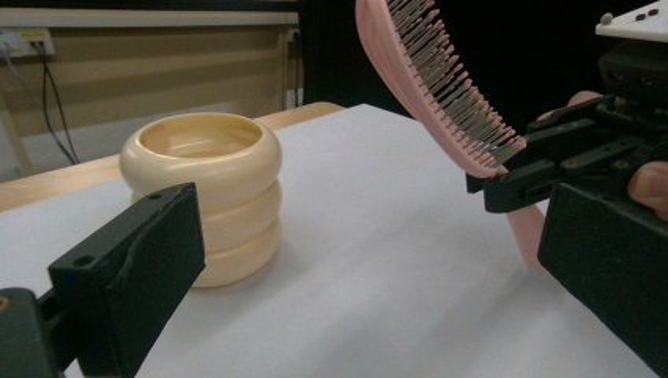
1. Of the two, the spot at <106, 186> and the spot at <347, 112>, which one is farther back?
The spot at <347, 112>.
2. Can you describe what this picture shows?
A cream-coloured ringed pot stands on a white-covered table while a pink hairbrush is held up at the right among black gripper parts.
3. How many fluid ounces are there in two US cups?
Two US cups equal 16 US fluid ounces.
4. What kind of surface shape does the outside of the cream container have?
Stacked, rounded horizontal ridges
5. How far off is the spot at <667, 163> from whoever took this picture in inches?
Roughly 7.0 inches.
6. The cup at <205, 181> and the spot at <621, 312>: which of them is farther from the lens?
The cup at <205, 181>.
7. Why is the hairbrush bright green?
It isn't green; the hairbrush is pink.
